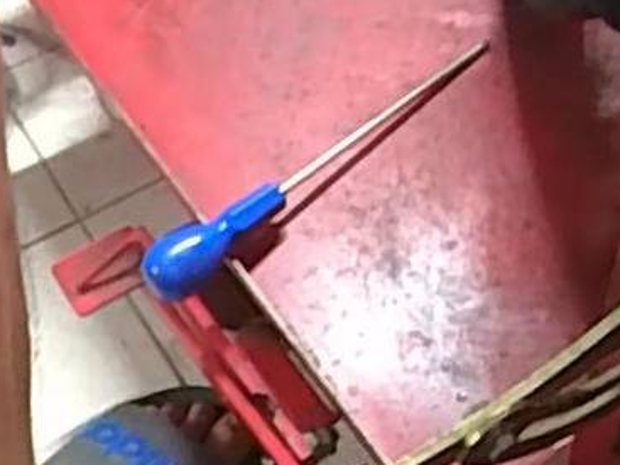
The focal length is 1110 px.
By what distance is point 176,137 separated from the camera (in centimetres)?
71.3

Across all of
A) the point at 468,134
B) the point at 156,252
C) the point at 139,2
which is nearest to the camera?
the point at 156,252

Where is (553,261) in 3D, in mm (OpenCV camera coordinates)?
(131, 15, 604)

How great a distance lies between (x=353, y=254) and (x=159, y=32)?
229mm

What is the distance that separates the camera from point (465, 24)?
727mm

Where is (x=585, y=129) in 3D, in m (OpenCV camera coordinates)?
(0.161, -0.060, 0.652)

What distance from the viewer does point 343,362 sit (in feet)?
1.938

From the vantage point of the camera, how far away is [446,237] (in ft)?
2.082

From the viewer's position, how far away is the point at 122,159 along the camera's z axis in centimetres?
91.4

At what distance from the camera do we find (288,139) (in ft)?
2.253

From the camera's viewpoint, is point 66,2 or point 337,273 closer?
point 337,273

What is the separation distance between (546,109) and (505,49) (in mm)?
58

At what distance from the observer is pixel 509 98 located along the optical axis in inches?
27.35

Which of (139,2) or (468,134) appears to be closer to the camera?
(468,134)

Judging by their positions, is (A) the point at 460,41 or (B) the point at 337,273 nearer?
(B) the point at 337,273

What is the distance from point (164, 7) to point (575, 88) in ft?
0.945

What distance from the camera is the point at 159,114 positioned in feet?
2.382

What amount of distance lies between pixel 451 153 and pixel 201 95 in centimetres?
17.2

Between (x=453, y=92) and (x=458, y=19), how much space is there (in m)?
0.063

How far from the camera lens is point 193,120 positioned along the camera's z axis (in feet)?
2.352

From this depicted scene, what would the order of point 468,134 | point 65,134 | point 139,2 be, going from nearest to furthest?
point 468,134 < point 139,2 < point 65,134

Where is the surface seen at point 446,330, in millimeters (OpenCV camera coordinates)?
(73, 52, 597)

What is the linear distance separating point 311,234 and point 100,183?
0.304 metres
